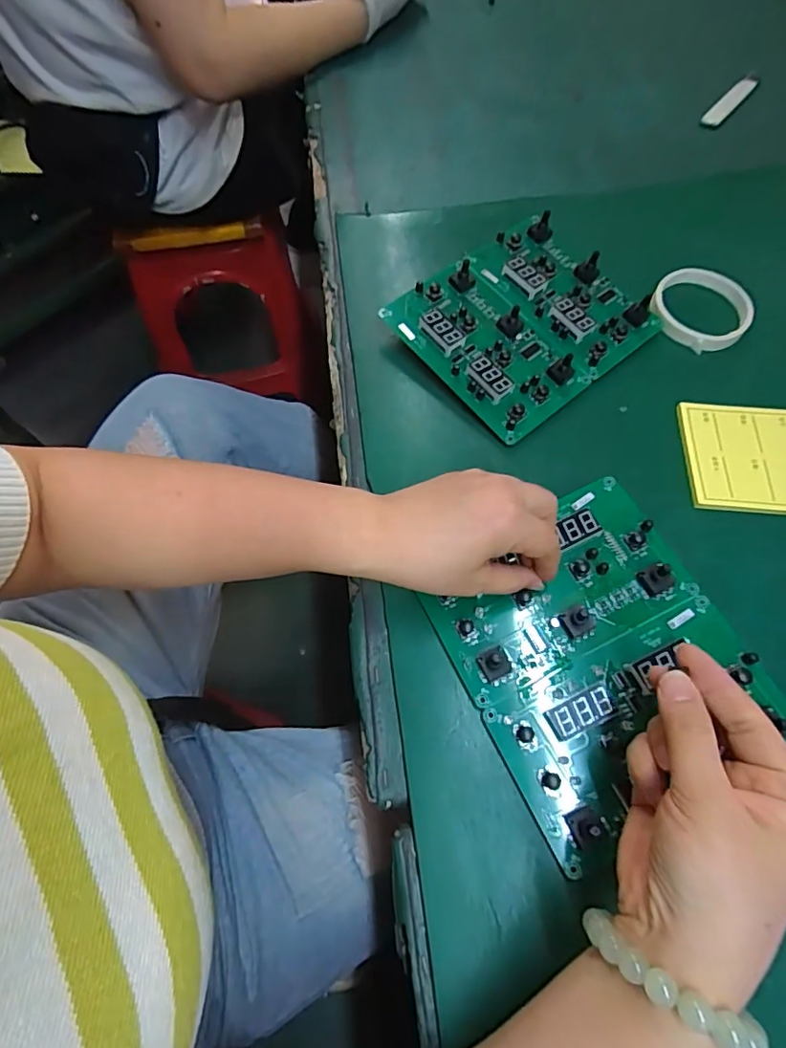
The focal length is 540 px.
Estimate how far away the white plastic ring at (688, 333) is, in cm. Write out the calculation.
Edges: (649, 308), (754, 308)
Physical size ≈ 9.7 cm
Apparent size = 754 - 649 = 105 px
Distance from the camera = focal length * physical size / apparent size = 540 * 9.7 / 105 = 49.9 cm
